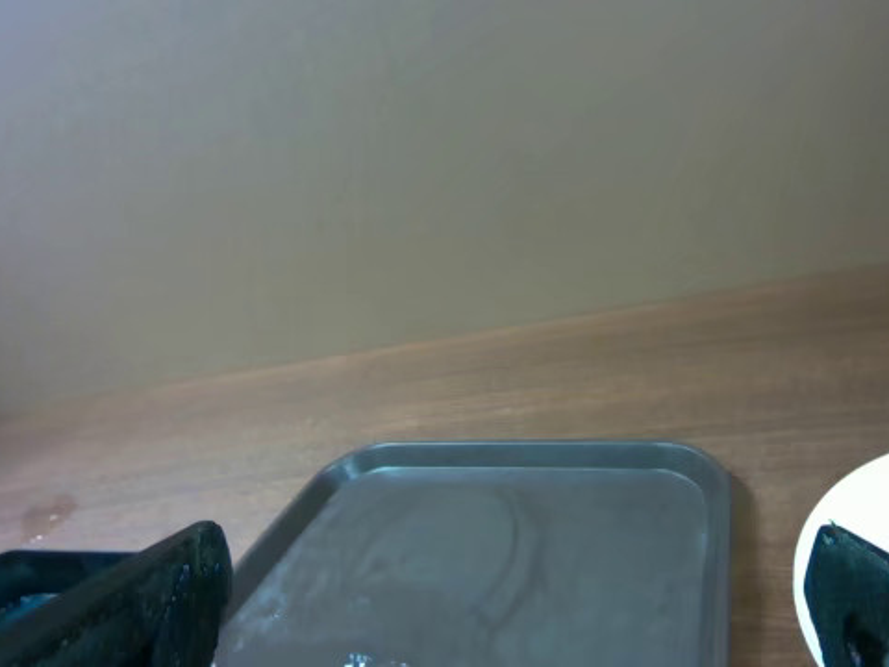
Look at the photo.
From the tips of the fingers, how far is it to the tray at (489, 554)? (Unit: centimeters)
~27.9 cm
